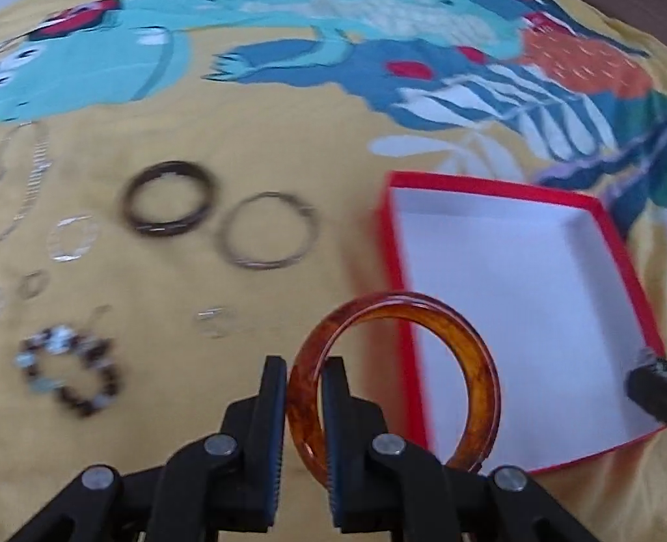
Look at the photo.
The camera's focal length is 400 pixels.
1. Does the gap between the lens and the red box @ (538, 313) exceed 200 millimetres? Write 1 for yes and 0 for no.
1
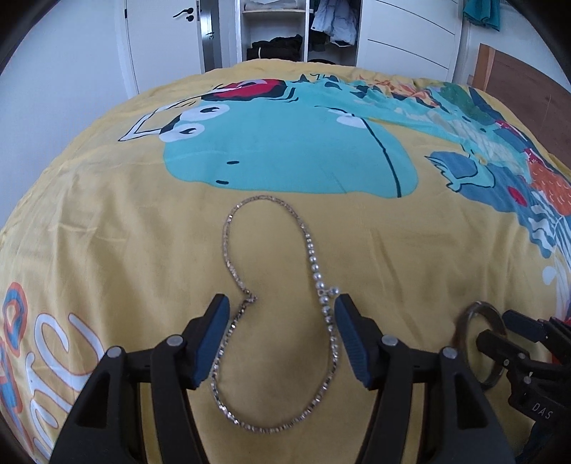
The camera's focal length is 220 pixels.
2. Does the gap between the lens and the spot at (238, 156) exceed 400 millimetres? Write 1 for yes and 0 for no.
0
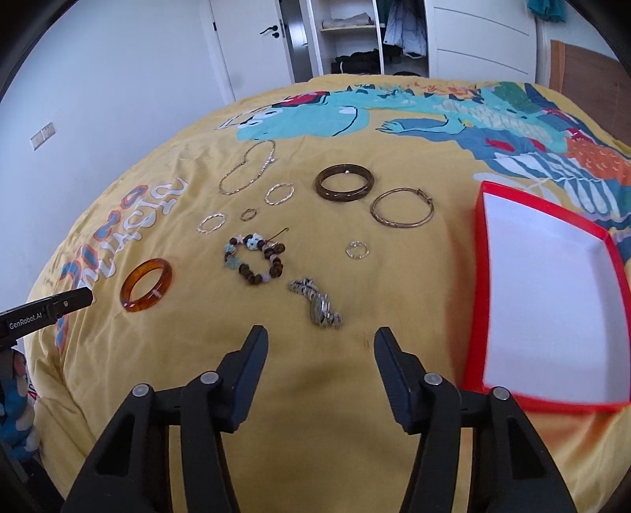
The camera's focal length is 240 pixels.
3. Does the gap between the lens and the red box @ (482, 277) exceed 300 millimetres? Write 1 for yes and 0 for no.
0
